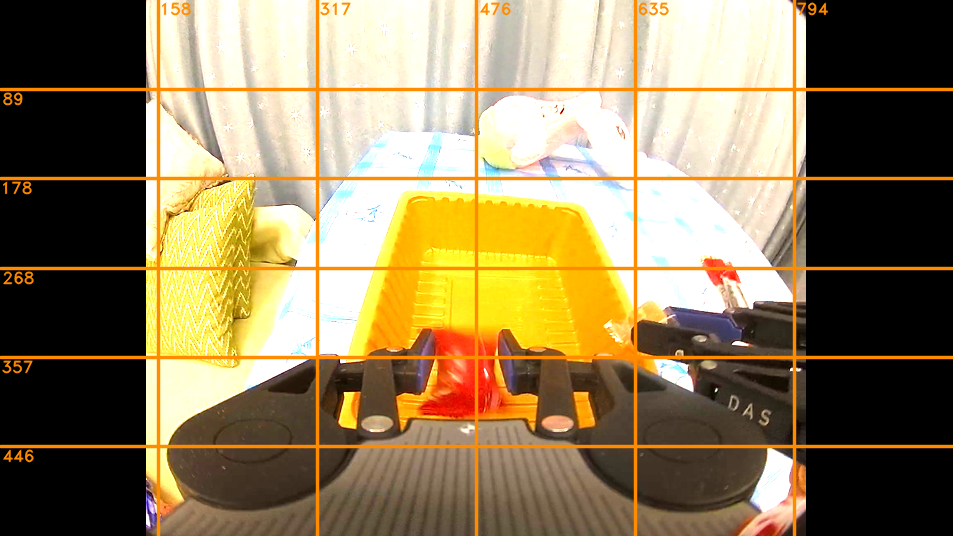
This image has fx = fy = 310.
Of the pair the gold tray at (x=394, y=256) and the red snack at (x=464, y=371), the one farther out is the gold tray.
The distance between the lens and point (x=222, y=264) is 52.9 centimeters.
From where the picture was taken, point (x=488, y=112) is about 51.2 centimeters away.
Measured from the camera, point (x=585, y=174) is 56.4 centimeters away.
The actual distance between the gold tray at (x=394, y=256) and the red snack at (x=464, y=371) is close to 15.0 centimeters.
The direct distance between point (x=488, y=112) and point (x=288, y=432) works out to 55.9 centimeters.
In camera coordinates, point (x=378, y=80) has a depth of 63.2 centimeters.
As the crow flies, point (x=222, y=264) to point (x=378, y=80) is 56.7 centimeters.
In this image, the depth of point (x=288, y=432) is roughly 5.1 centimeters.
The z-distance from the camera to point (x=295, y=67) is 56.1 centimeters.
